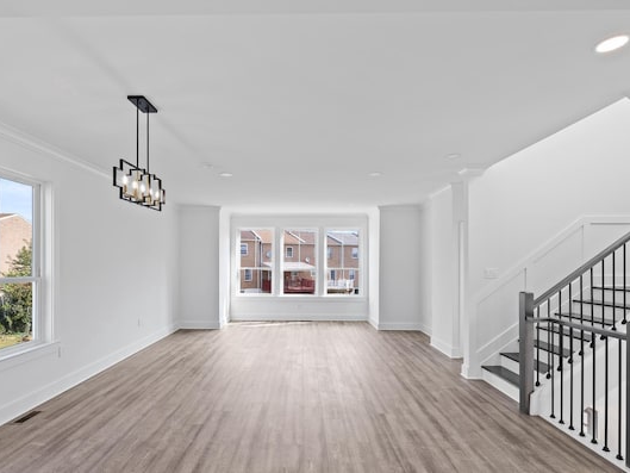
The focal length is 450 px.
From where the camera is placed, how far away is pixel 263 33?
224 cm

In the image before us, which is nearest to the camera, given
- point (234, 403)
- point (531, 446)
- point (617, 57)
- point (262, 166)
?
point (617, 57)

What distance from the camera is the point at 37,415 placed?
13.3 feet

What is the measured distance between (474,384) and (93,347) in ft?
15.0

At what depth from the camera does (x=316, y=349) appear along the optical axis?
7208 millimetres

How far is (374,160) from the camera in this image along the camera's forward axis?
509cm

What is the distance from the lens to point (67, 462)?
123 inches

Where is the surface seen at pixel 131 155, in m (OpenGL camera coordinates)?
(-1.98, 0.88, -4.84)

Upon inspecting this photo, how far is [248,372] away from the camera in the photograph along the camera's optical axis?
5.74m

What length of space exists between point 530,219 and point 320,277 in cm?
578

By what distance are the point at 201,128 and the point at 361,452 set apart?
2873mm

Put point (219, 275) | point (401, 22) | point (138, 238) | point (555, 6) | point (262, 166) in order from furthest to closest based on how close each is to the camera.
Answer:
point (219, 275) > point (138, 238) > point (262, 166) > point (401, 22) > point (555, 6)

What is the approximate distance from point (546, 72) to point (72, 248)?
4810 mm

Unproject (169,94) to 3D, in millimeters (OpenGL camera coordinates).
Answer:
(-980, 955, -3023)

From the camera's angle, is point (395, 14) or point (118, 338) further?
point (118, 338)

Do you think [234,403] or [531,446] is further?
[234,403]

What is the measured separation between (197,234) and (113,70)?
22.6 ft

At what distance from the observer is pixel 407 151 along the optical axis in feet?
15.5

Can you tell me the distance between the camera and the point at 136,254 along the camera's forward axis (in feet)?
22.6

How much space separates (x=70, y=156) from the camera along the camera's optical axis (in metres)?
4.86

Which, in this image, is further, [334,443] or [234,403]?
[234,403]

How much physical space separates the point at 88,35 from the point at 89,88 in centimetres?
77

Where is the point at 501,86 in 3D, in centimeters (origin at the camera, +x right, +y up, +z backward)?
(120, 96, -296)
